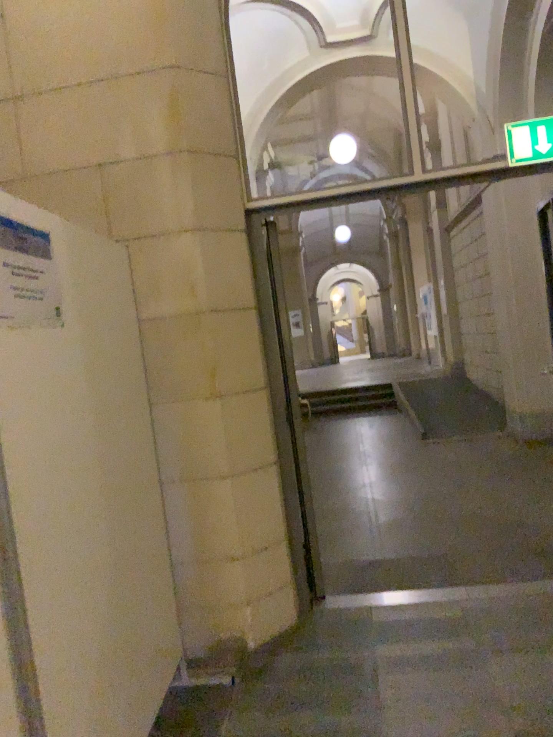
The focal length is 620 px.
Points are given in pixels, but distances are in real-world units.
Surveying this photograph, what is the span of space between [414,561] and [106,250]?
8.65 ft

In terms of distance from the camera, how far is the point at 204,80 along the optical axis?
2996 mm

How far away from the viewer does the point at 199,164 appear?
297 cm

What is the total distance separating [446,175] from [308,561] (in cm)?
223

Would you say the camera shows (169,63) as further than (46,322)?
Yes

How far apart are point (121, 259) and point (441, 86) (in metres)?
1.86

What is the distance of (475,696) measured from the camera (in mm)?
2361

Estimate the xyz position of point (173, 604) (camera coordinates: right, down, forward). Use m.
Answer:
(-0.45, 1.07, 2.69)

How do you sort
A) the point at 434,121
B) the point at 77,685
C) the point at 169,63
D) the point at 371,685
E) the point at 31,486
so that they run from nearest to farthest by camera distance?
1. the point at 31,486
2. the point at 77,685
3. the point at 371,685
4. the point at 169,63
5. the point at 434,121

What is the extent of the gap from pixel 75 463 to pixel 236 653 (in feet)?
4.97

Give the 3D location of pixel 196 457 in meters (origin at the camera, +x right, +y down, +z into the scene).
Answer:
(-0.38, 0.47, 2.96)

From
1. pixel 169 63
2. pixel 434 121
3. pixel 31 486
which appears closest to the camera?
pixel 31 486

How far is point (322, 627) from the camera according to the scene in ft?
10.1

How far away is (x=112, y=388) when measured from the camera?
2.27 meters

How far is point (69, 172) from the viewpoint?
2998 mm

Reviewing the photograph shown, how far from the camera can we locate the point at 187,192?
116 inches

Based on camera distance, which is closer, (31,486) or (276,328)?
(31,486)

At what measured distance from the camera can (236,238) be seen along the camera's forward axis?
3.10 meters

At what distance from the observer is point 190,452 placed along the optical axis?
2.96 meters

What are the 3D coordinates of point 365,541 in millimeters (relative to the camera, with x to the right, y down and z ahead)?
(621, 1241, 4223)

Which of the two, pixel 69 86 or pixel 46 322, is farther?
pixel 69 86

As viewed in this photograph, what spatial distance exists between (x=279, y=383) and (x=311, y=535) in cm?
139

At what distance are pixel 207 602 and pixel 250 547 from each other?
0.33 m
